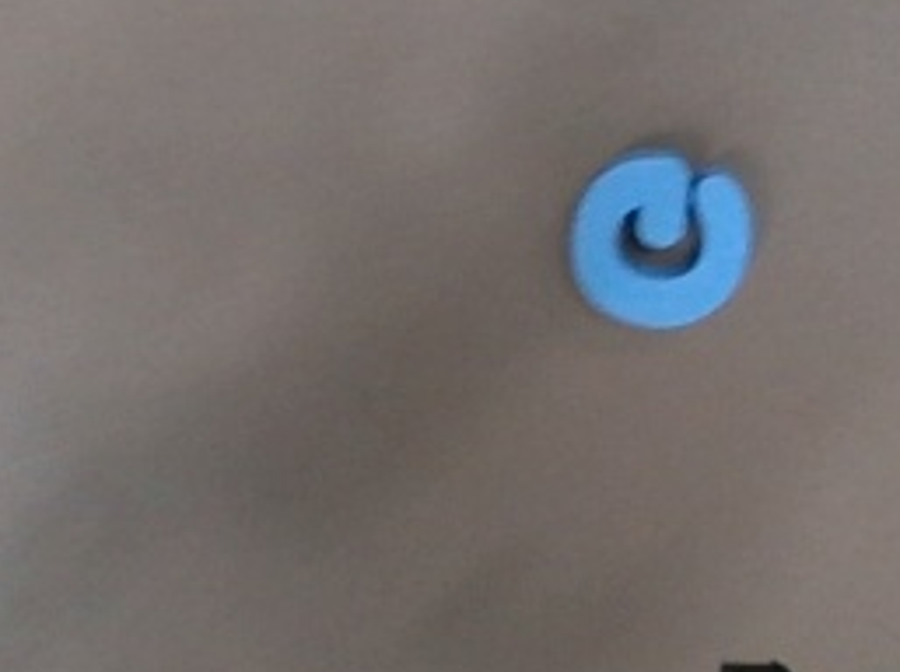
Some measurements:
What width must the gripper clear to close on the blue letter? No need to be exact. 33 millimetres
